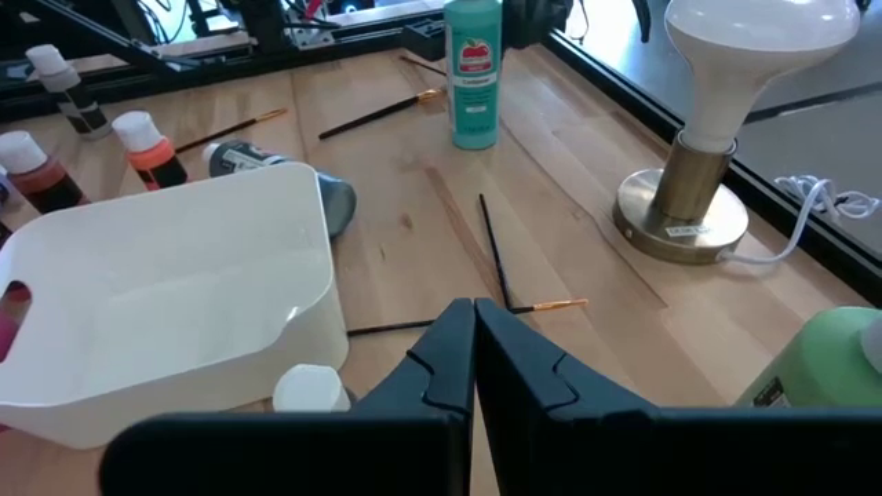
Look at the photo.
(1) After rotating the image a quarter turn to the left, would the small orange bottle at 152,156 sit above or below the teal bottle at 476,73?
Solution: below
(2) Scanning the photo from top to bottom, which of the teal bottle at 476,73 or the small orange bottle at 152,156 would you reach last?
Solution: the small orange bottle
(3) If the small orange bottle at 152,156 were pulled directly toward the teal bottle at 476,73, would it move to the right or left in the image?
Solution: right
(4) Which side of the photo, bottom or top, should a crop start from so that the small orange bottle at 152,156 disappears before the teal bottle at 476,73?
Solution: bottom
